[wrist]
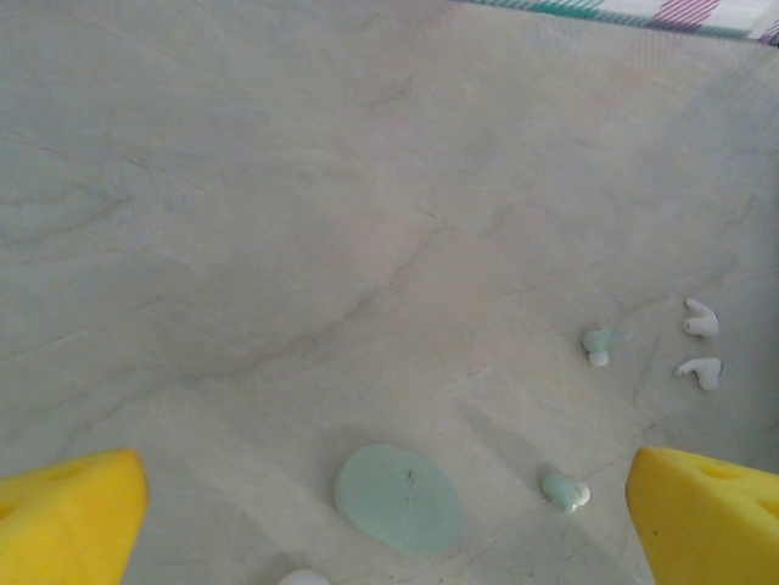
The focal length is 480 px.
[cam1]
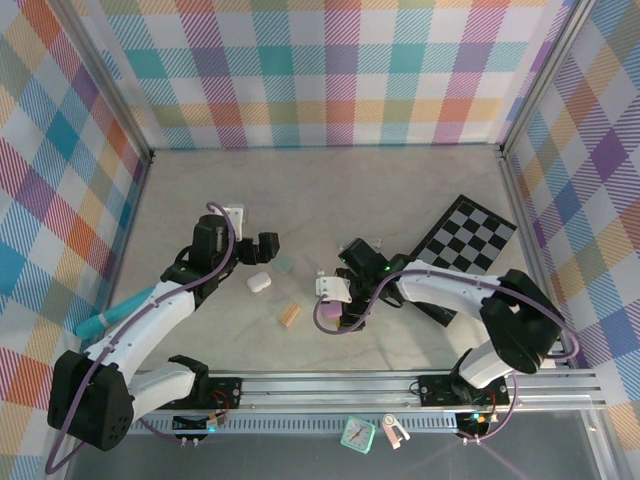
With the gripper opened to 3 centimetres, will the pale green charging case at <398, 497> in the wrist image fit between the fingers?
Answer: No
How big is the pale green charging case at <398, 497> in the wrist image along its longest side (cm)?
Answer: 6.2 centimetres
